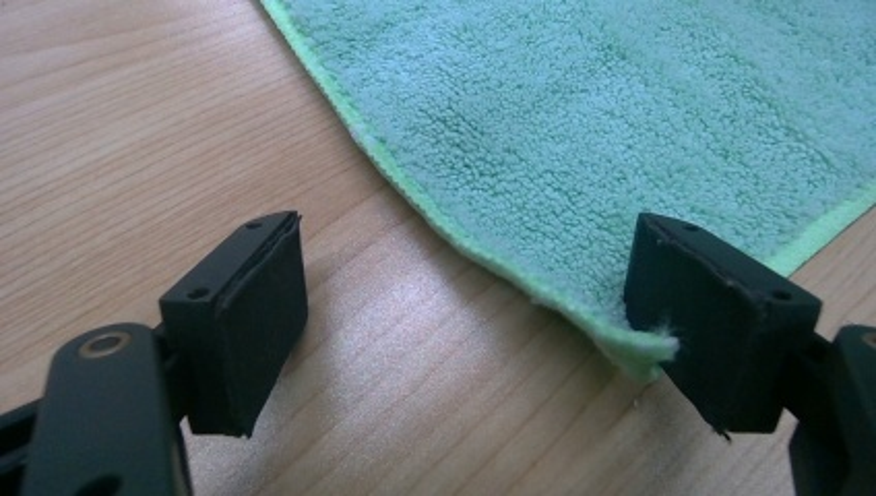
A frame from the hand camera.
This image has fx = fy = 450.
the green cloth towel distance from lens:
12.5 centimeters
